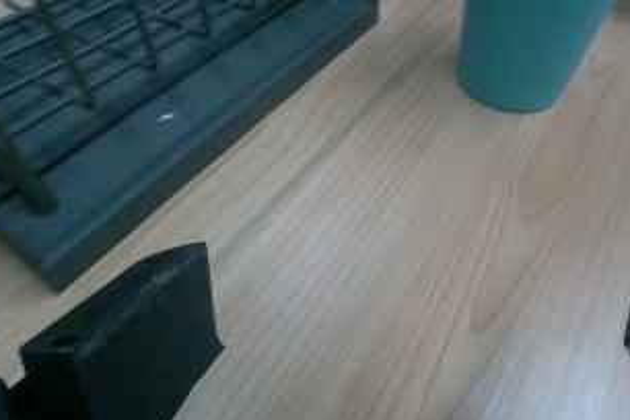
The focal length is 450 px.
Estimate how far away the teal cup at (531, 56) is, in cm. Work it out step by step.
Actual size ≈ 6.0 cm
Opposite edges: (458, 56), (583, 56)
Size in pixels = 583 - 458 = 125 px
Distance from the camera = focal length · actual size / size in pixels = 450 · 6.0 / 125 = 21.6 cm
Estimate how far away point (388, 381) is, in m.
0.146
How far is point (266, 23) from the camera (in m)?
0.228
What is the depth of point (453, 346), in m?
0.154
